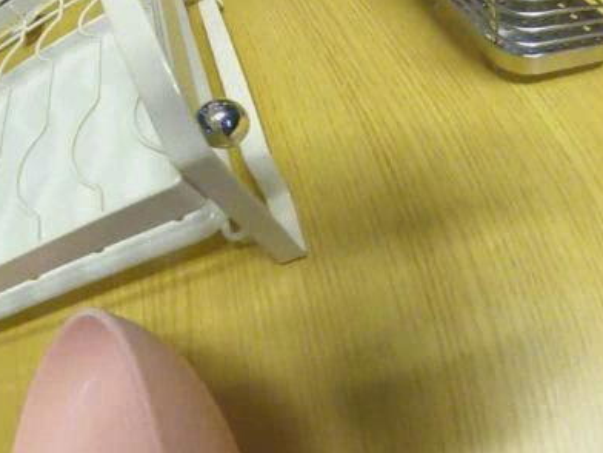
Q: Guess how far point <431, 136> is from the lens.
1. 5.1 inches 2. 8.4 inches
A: 2
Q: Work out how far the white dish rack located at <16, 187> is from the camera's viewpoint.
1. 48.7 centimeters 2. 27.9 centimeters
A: 2
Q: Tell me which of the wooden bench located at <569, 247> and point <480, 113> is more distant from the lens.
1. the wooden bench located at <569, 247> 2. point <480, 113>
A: 2
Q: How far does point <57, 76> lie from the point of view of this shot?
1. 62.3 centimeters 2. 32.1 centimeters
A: 2
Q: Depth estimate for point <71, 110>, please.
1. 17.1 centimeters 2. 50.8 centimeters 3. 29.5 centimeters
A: 3
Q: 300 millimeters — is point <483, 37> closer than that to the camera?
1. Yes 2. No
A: 1
